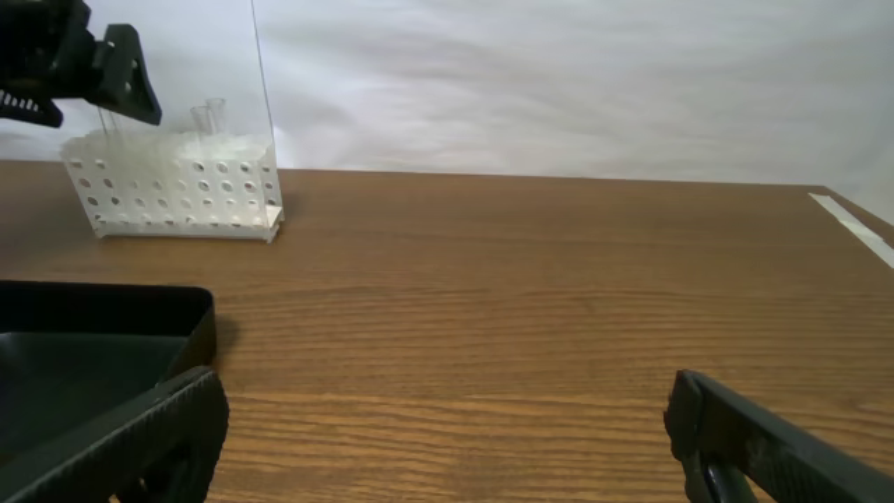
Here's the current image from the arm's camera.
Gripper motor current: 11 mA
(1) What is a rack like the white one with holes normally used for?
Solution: It is normally used to hold tubes upright.
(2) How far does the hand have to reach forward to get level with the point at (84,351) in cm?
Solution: Approx. 17.7 cm.
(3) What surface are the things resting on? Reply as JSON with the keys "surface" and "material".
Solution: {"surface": "table", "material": "brown wood or wood-look"}
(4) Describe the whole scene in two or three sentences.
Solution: A wooden table stands in front of a plain white backdrop, with most of its top empty. On the left are a white rack with round holes holding clear tubes and, nearer the camera, a dark open container. Dark gripper fingers show at the bottom edge, and another dark mechanical part reaches in at the upper left.
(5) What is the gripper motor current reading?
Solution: The gripper motor current is 11 mA.
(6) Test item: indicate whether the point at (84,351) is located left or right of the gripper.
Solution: Left.
